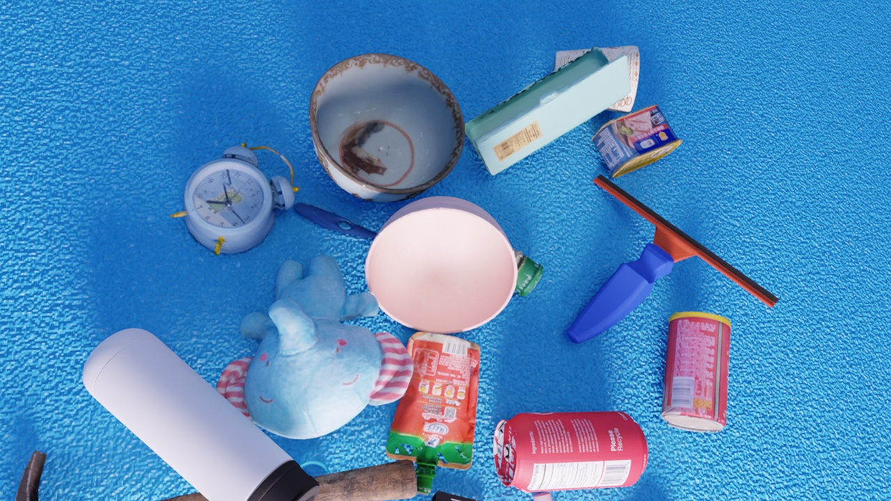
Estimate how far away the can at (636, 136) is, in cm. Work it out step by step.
Opposite edges: (601, 155), (667, 121)
Real span ≈ 9.4 cm
Apparent span = √((667 − 601)² + (155 − 121)²) = 74 px
Focal length ≈ 640 px
Distance = focal length × real span ÷ apparent span = 640 × 9.4 ÷ 74 = 81.3 cm
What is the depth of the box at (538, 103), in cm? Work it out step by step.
Opposite edges: (475, 149), (627, 59)
Real span ≈ 19.8 cm
Apparent span = √((627 − 475)² + (149 − 59)²) = 177 px
Distance = focal length × real span ÷ apparent span = 640 × 19.8 ÷ 177 = 71.6 cm
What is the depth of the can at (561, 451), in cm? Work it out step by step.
Opposite edges: (493, 454), (648, 449)
Real span ≈ 15.5 cm
Apparent span = √((648 − 493)² + (454 − 449)²) = 155 px
Distance = focal length × real span ÷ apparent span = 640 × 15.5 ÷ 155 = 64.0 cm
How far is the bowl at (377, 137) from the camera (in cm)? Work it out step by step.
Opposite edges: (310, 127), (463, 127)
Real span ≈ 16.4 cm
Apparent span = 463 − 310 = 153 px
Distance = focal length × real span ÷ apparent span = 640 × 16.4 ÷ 153 = 68.6 cm
